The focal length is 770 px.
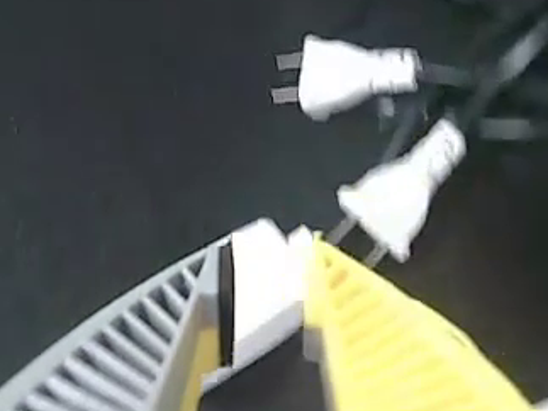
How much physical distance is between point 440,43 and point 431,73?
11 millimetres

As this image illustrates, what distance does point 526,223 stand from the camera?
209mm

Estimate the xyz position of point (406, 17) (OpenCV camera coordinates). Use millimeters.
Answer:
(43, -60, 244)

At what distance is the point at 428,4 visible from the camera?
0.243 meters

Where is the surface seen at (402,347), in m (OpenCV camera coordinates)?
(0.017, 0.018, 0.102)

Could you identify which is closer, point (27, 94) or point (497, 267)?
point (497, 267)

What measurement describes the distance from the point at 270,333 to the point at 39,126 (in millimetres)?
125

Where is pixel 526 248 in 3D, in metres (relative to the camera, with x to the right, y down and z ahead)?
(0.067, 0.011, 0.207)

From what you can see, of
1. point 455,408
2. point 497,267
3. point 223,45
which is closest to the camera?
point 455,408

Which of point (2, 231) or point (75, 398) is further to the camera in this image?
point (2, 231)

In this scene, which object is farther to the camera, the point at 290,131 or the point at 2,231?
the point at 2,231

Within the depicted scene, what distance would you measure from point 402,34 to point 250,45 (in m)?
0.053

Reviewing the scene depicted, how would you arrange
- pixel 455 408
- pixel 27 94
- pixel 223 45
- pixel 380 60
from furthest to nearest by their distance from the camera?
pixel 27 94 → pixel 223 45 → pixel 380 60 → pixel 455 408

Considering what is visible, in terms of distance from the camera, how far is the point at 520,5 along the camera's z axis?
231 millimetres

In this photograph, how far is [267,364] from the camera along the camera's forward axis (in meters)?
0.222

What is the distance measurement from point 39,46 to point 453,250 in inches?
7.14

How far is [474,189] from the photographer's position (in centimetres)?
21.7

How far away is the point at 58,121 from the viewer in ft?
0.925

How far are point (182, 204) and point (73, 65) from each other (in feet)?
0.263

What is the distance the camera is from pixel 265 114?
25.0 centimetres

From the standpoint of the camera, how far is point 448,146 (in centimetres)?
21.6

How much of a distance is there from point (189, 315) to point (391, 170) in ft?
0.385

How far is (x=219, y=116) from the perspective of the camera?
0.257 m
